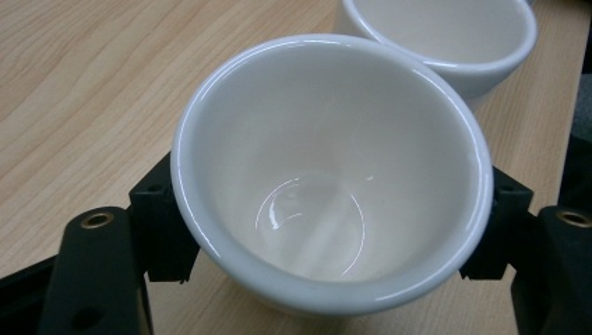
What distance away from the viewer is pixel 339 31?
101mm

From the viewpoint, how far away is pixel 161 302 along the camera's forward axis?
0.113 m

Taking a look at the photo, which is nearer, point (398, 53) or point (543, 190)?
point (398, 53)

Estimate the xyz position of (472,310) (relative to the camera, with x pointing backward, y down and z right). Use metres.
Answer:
(-0.121, 0.058, 0.071)

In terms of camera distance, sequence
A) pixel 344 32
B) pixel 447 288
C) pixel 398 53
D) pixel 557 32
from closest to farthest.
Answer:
1. pixel 398 53
2. pixel 344 32
3. pixel 447 288
4. pixel 557 32

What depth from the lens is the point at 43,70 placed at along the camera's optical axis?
0.523 feet

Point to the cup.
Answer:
(328, 168)

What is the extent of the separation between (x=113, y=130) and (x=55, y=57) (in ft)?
0.208

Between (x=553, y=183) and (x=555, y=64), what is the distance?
0.096 m

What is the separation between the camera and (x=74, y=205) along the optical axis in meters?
0.127

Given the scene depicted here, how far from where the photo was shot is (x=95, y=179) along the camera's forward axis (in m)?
0.133

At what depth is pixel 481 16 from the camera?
0.361ft

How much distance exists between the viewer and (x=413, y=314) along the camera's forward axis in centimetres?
11.9

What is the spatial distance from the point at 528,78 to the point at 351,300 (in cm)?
20.9

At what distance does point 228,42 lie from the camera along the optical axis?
181mm

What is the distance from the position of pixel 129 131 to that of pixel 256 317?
0.104 m

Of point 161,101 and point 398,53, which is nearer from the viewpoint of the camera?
point 398,53

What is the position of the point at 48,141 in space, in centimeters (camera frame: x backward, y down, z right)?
(-14.0, -1.2, -11.6)
